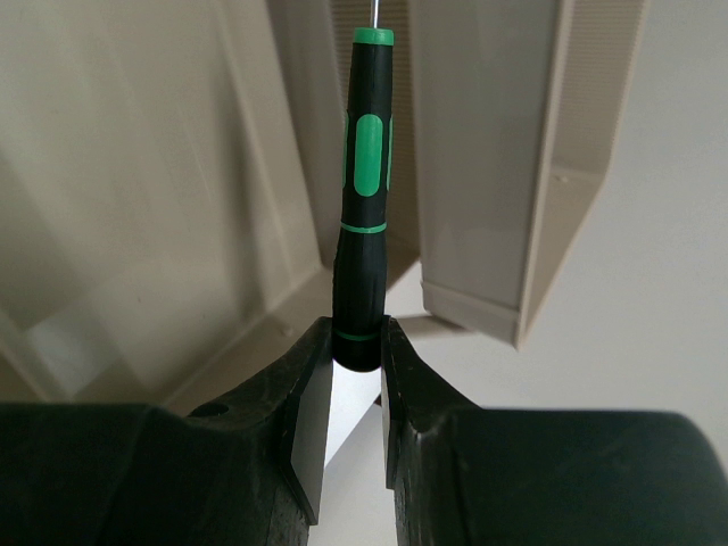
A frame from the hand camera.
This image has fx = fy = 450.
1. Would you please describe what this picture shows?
A dark gripper holds a screwdriver by the end of its black and green handle, with beige box-like structures and a pale surface in the background.
2. The spot at pixel column 124, row 387 or the spot at pixel column 497, row 17: which one is farther away from the camera?
The spot at pixel column 124, row 387
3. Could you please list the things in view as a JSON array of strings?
["screwdriver with a black and green handle", "dark gripper jaws", "beige box-like structures", "pale plain surface"]
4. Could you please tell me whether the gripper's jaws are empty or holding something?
Holding something
5. Give the 3D distance separating the screwdriver at column 366, row 170 and the spot at pixel column 461, row 63.
45 mm
